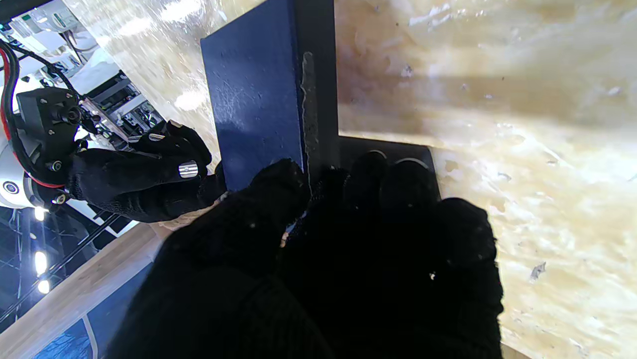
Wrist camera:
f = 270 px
Q1. Is the lid at pixel [256, 100] more remote from the camera than the surface at [551, 299]?
A1. No

Q2. In this image, is the surface at [100, 296] over 2000 millimetres away from the camera?
A2. No

Q3. Distance, the lid at pixel [256, 100] to the surface at [100, 296]? I need it in mm. Answer in a sentence.
A3. A string stretched from the lid at pixel [256, 100] to the surface at [100, 296] would measure 1007 millimetres.

Q4. How much distance separates the camera from the surface at [10, 291]? I need it in mm. Answer in a sentence.
A4. In camera coordinates, the surface at [10, 291] has a depth of 3278 millimetres.

